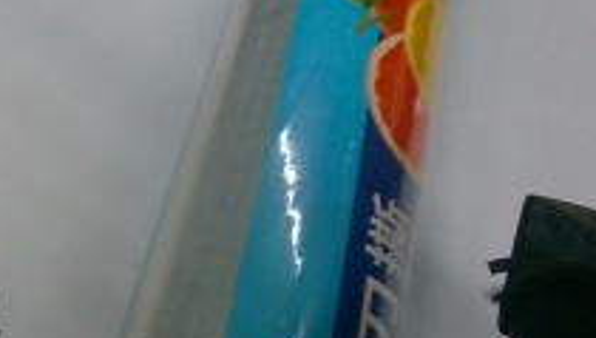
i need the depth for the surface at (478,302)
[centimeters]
Around 19 cm.
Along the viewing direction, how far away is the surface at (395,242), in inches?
Approximately 5 in.
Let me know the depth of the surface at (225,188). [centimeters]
The depth is 13 cm.
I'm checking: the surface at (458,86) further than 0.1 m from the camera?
yes
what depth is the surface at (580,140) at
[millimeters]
223 mm from the camera.
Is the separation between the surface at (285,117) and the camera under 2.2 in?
no
